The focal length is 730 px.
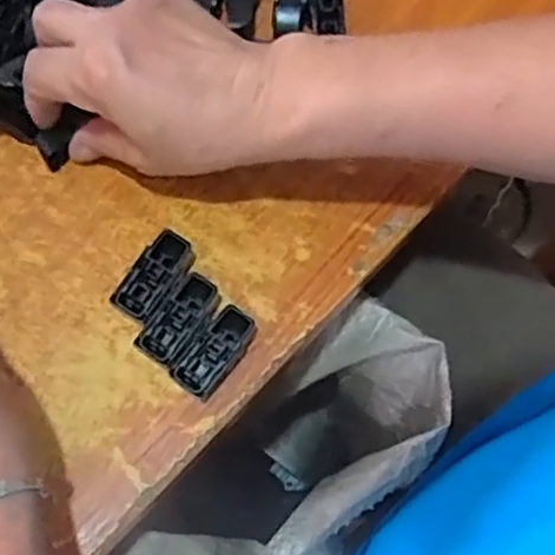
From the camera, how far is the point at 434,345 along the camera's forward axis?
0.460 meters

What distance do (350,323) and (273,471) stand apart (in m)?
0.351

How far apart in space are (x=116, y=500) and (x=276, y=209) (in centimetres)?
18.1

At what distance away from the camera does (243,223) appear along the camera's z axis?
41.5 centimetres

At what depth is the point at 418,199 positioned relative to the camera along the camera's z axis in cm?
43.0

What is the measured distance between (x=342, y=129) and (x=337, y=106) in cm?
1.0

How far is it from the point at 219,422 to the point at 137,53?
180 millimetres

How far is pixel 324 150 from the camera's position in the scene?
35.4 cm

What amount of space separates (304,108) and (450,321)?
22.5 centimetres

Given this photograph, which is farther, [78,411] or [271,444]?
[271,444]

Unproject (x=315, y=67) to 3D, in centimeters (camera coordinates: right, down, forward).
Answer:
(1.5, -9.0, 34.6)

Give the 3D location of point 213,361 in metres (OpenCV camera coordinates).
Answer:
(-0.033, 0.044, 0.371)

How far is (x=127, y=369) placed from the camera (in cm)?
37.9

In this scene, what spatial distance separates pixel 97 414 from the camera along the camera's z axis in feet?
1.215

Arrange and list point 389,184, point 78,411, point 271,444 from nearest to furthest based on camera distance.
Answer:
point 78,411 → point 389,184 → point 271,444

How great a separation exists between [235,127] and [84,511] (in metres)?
0.202

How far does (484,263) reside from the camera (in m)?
0.540

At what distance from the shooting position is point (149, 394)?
376mm

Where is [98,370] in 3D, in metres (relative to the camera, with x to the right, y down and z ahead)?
(-0.095, 0.050, 0.378)

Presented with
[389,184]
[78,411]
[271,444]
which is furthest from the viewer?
[271,444]

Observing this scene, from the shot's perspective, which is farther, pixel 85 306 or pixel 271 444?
pixel 271 444

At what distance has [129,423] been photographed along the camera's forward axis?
371 mm
